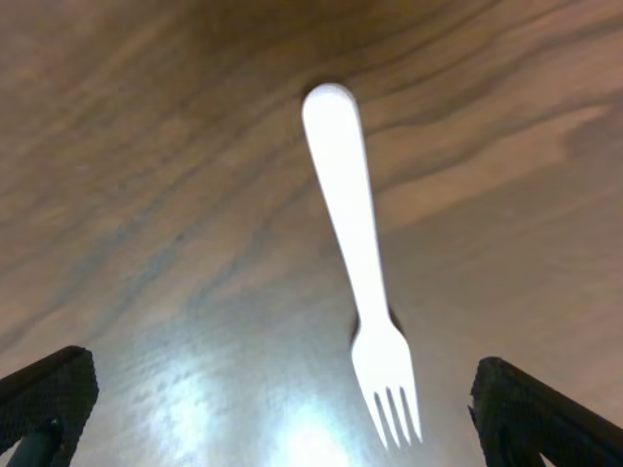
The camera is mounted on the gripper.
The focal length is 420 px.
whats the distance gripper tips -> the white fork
112mm
